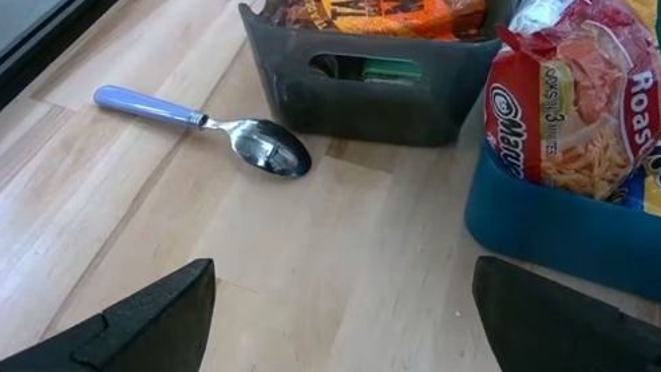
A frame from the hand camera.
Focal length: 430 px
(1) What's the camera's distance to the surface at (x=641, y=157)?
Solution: Approximately 18.5 centimeters
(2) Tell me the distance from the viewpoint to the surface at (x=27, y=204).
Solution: Approximately 24.7 centimeters
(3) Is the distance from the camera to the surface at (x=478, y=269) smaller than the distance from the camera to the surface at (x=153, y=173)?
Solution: Yes
